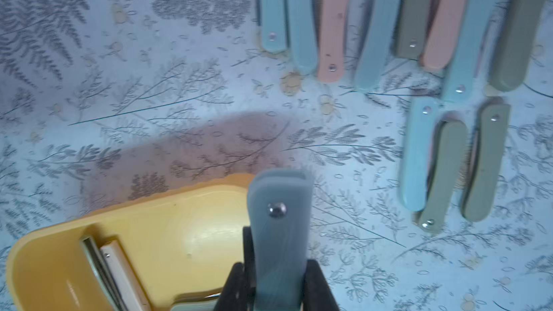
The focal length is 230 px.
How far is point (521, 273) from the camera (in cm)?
21.7
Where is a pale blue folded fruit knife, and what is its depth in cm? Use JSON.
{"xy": [279, 201], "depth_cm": 7.3}
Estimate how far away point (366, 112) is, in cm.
20.1
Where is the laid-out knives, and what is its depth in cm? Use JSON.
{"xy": [450, 166], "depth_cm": 19.7}
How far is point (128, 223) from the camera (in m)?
0.234
